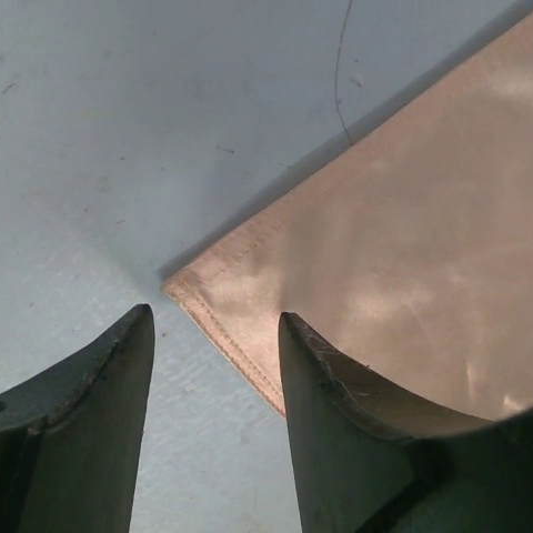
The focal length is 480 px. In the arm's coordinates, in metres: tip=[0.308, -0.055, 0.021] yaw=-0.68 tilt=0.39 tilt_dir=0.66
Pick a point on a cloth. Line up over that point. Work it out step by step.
Cloth: pixel (471, 252)
Going straight down, the gripper lands at: (208, 303)
Offset right in the picture ≈ 0.088 m
Offset up in the picture ≈ 0.016 m
Picture right, in the arm's axes = (cos(yaw), sin(yaw)) = (cos(-0.68), sin(-0.68)) = (0.778, -0.629)
Picture up, in the arm's axes = (-sin(yaw), cos(yaw)) = (0.629, 0.778)
Move = offset right × picture right + offset up × picture up = 0.088 × (0.778, -0.629) + 0.016 × (0.629, 0.778) = (0.079, -0.043) m
Goal = tip + move = (0.308, -0.055) + (0.079, -0.043) = (0.387, -0.098) m
Length of the move = √(0.079² + (-0.043)²) = 0.090 m
Lined up to begin with (within 0.02 m)? 0.090 ≥ 0.02, so no
